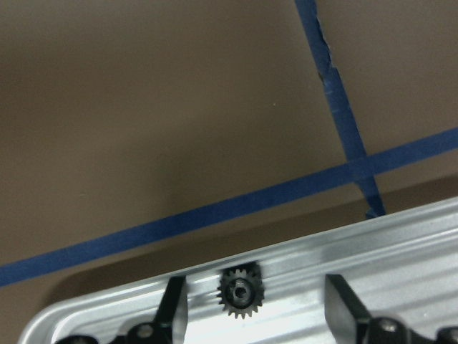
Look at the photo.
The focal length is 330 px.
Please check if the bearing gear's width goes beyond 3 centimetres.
no
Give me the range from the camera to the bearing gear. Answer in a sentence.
It's about 15 centimetres away.
